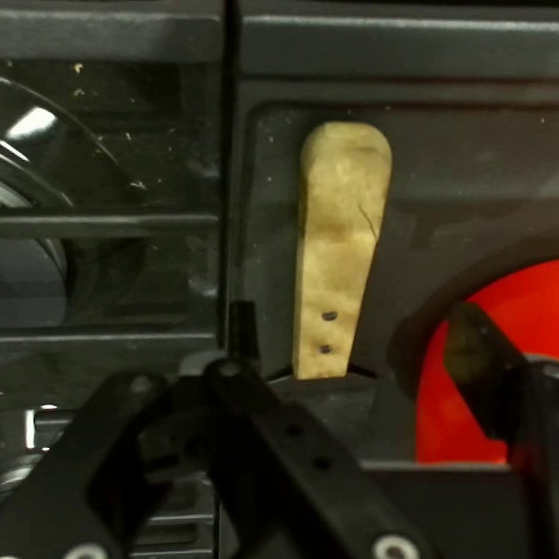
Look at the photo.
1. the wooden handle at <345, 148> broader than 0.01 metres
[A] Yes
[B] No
[A] Yes
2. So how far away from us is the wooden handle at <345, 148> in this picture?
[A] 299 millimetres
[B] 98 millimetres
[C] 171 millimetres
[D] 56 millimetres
[C] 171 millimetres
